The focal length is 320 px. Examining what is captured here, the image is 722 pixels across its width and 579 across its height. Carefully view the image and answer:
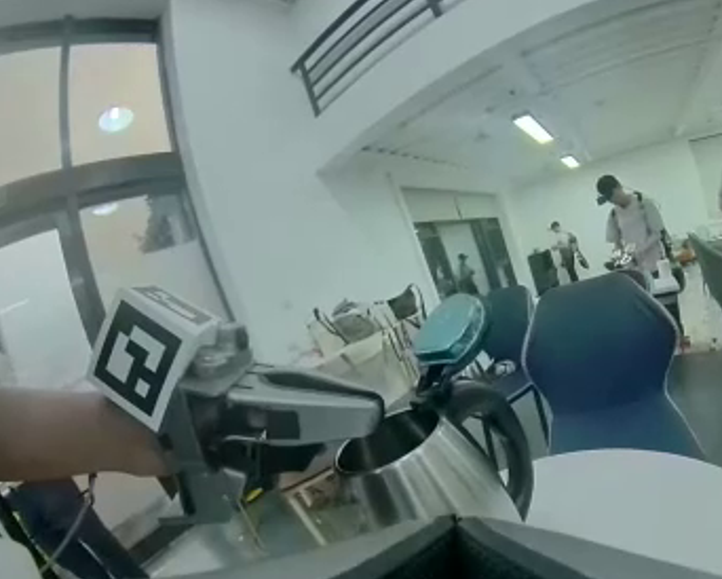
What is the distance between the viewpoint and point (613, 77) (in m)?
2.770

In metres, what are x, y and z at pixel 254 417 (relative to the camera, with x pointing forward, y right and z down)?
(0.206, -0.074, 0.081)

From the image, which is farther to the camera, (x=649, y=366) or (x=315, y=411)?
(x=649, y=366)

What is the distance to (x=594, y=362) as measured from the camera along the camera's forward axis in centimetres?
76.2

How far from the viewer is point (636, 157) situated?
4.528 meters

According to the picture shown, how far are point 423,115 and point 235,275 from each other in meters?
2.552

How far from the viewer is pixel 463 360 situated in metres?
0.255

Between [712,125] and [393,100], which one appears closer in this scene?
[393,100]

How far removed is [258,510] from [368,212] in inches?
129.42

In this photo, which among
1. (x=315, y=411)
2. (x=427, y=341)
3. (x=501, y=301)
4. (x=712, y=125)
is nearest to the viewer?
(x=315, y=411)

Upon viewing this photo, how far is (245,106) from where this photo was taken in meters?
3.148

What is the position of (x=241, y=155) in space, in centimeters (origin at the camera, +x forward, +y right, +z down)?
(303.1, -113.0, -124.7)

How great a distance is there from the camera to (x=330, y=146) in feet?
11.061

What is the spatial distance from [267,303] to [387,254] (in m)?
1.689

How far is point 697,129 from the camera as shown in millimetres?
3659

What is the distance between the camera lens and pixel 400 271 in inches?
162.70

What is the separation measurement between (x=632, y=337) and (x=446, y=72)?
98.02 inches
